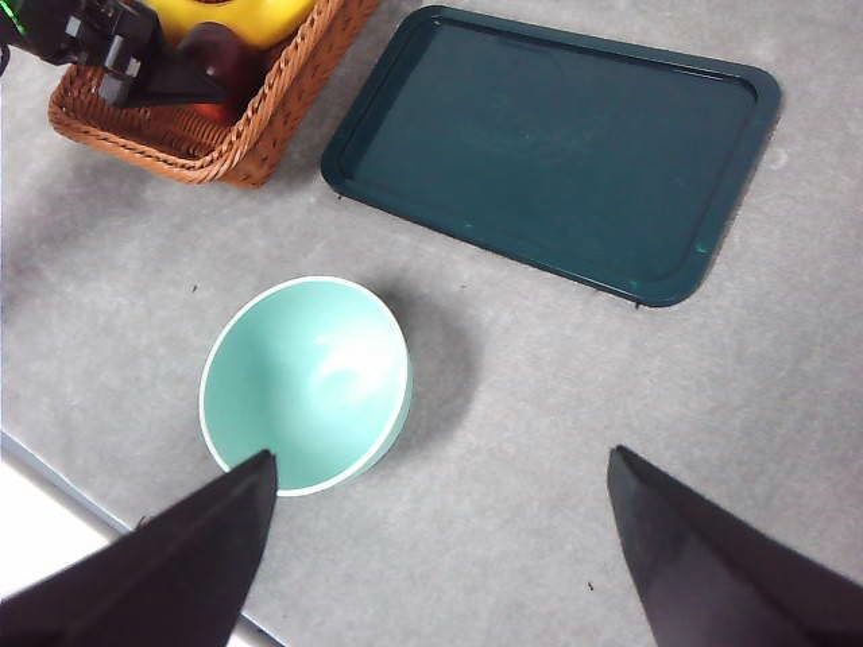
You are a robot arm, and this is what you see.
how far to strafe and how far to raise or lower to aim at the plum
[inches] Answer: left 6.1, up 3.6
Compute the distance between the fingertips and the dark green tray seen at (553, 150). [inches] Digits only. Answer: 12.1
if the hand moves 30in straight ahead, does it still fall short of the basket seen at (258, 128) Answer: No
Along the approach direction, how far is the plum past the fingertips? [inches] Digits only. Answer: 14.3
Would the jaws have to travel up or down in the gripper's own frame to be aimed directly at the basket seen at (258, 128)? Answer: up
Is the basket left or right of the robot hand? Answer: left
